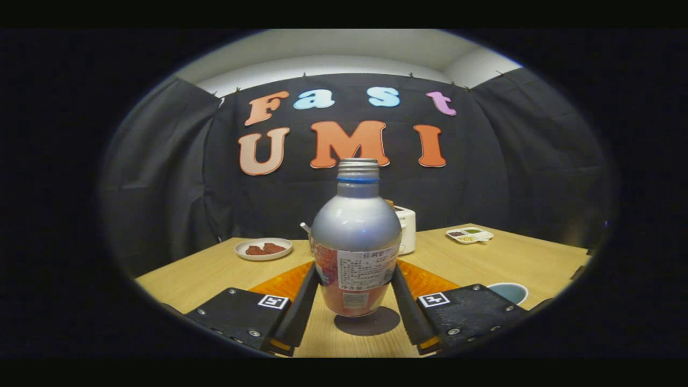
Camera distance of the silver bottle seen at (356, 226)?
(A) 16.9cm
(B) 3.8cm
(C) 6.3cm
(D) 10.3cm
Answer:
(D)
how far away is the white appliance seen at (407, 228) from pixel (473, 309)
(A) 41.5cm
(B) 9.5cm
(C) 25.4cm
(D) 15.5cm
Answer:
(A)
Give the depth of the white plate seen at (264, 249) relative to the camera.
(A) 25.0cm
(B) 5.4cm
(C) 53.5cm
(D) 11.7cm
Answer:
(C)
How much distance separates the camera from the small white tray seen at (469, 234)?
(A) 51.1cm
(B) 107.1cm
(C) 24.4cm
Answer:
(A)
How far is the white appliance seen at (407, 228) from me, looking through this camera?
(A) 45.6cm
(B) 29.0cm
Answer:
(A)
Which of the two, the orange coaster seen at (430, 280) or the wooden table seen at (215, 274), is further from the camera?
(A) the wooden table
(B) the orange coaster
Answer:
(A)
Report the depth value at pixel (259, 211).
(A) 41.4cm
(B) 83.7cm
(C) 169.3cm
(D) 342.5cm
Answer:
(B)
